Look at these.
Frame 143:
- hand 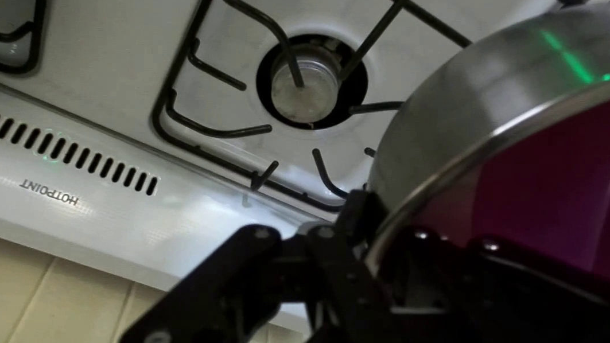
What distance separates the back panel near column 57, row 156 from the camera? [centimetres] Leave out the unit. 36.8
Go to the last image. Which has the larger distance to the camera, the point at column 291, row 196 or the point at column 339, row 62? point at column 291, row 196
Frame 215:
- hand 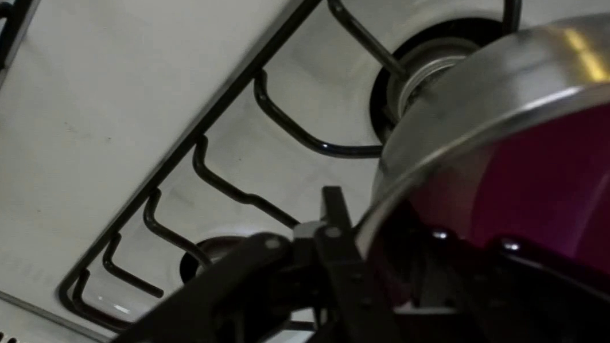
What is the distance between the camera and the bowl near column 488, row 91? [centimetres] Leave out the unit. 11.8
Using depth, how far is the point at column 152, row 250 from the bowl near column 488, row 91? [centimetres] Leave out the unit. 28.9
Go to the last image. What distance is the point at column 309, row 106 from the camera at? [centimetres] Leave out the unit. 26.7
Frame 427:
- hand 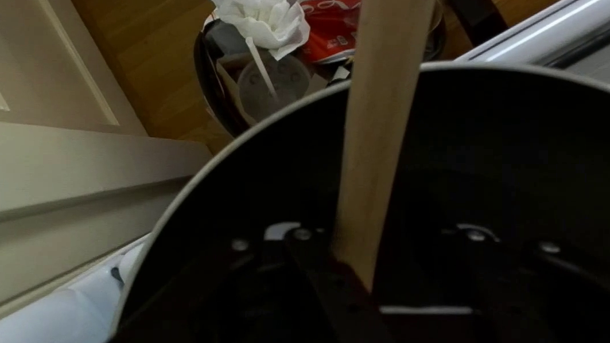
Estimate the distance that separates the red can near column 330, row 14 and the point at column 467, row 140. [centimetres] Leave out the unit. 30.7
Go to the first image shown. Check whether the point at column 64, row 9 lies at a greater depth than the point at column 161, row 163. no
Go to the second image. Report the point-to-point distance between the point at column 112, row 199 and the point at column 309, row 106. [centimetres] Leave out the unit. 15.4
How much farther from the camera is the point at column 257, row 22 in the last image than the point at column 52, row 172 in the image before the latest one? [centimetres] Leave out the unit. 16.2
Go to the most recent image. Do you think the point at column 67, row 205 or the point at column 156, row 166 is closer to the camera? point at column 67, row 205
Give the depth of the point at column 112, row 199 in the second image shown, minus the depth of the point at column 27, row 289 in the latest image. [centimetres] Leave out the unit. -4.4
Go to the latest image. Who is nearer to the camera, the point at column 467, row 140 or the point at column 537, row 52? point at column 467, row 140
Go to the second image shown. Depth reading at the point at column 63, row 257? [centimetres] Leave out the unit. 32.9
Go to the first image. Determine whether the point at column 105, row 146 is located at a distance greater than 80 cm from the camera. no
